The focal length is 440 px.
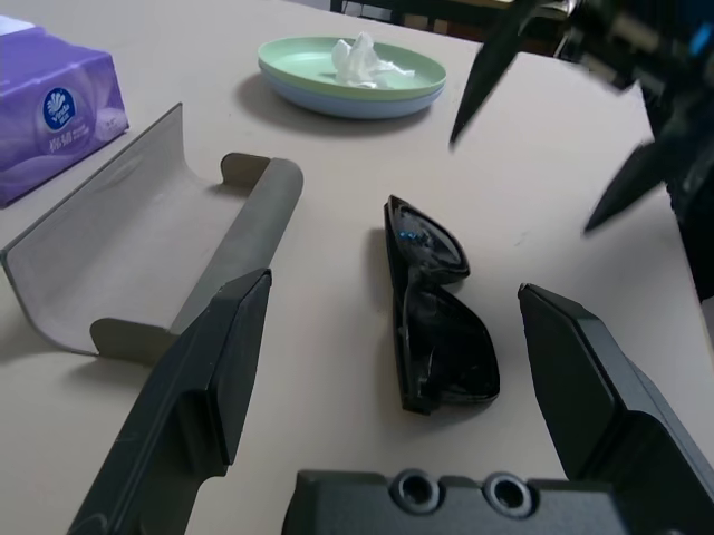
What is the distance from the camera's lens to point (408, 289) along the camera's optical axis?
0.226 metres

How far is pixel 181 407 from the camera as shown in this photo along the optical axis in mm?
77

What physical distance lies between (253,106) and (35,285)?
0.935 ft

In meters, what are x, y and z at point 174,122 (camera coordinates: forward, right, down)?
(0.271, -0.114, -0.093)

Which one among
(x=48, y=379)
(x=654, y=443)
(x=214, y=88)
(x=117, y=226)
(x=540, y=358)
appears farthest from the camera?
(x=214, y=88)

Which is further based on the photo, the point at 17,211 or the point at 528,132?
the point at 528,132

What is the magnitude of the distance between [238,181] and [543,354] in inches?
9.89

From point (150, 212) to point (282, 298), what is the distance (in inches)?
4.04

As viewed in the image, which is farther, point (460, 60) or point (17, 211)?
point (460, 60)

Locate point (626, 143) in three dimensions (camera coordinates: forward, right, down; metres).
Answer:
(0.452, 0.279, -0.134)

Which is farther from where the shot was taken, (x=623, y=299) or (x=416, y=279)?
(x=623, y=299)

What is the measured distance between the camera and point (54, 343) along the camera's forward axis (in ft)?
0.663

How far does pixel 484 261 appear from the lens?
28.4 centimetres

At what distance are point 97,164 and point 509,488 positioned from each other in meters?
0.346

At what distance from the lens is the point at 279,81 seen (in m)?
0.396

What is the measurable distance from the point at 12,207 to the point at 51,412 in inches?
6.22

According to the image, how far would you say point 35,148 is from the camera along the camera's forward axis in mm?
271

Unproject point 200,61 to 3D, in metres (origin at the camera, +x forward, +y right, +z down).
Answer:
(0.481, -0.174, -0.232)

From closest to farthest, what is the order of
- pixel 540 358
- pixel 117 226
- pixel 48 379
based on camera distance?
pixel 540 358, pixel 48 379, pixel 117 226

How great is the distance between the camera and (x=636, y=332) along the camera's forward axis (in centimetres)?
25.2

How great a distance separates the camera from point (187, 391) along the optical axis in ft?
0.255

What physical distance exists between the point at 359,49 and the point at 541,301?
393 mm

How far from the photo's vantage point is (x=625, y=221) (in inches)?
13.35
